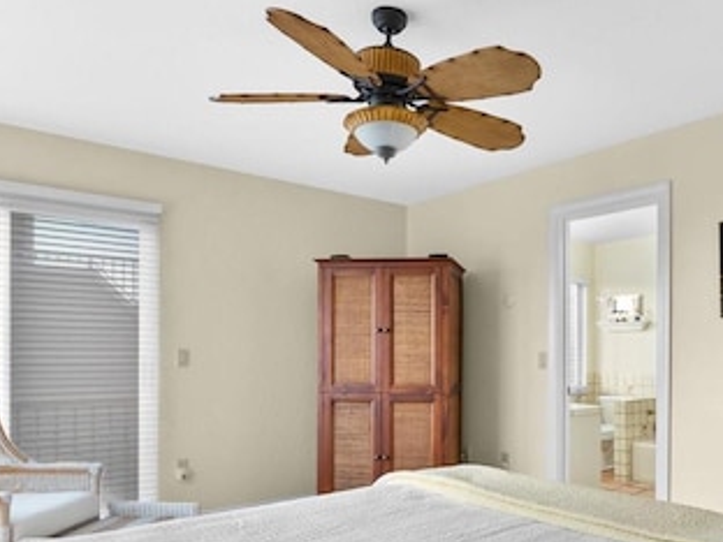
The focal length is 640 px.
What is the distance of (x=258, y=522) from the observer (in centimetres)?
185

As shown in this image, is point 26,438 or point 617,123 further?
point 26,438

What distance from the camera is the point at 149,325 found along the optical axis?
4516mm

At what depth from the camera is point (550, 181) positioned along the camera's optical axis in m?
4.32

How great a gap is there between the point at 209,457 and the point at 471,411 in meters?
1.89

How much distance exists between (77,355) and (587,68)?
3.39 m

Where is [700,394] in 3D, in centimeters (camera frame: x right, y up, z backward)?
(185, -67, -315)

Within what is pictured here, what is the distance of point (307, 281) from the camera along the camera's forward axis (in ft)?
16.7

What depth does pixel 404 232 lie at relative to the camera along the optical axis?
5626 millimetres

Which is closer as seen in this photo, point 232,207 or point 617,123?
point 617,123

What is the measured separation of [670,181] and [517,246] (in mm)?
1277

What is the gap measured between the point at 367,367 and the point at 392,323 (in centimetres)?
36

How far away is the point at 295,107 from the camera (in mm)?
3631

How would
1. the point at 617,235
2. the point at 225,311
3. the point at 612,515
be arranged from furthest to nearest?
the point at 617,235, the point at 225,311, the point at 612,515

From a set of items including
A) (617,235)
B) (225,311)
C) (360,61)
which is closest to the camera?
(360,61)

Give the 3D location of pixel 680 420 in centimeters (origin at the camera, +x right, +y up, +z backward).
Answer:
(177, -83, -323)

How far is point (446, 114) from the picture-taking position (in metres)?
2.52

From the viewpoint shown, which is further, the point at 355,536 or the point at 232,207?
the point at 232,207

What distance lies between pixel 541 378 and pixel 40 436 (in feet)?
10.2

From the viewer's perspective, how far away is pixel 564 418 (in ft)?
13.4

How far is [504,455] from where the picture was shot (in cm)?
450

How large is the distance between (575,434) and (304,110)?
3.15m

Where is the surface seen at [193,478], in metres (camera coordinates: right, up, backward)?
(-1.08, -1.41, -4.47)
